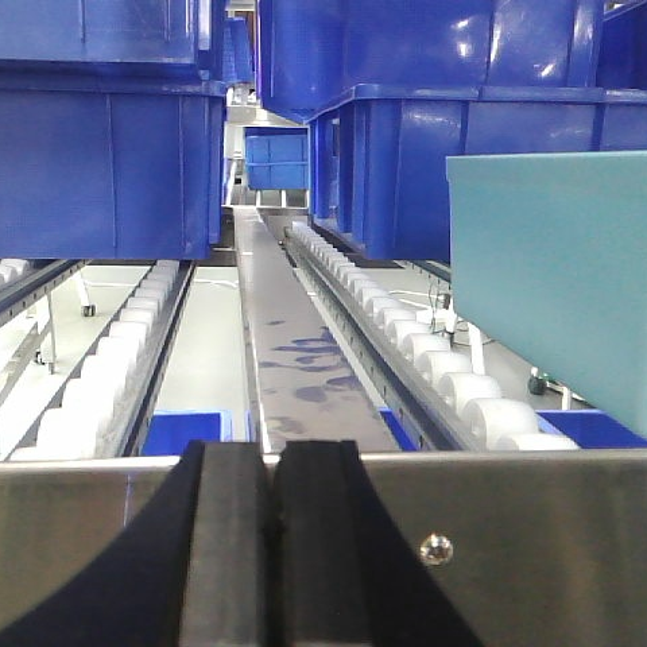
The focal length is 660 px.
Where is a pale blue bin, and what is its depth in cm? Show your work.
Position in the image: (587, 297)
Edge pixels: (576, 152), (576, 392)
Size in pixels = 392 - 152 = 240 px
Actual size ≈ 10.7 cm
Depth = focal length · actual size / size in pixels = 660 · 10.7 / 240 = 29.4 cm
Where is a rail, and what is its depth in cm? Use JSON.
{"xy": [7, 539], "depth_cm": 17.7}
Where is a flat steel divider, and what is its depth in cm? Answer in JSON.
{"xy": [287, 336], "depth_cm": 36.3}
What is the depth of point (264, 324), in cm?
38.3
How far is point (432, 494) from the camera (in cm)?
17.7
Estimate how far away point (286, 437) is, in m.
0.247
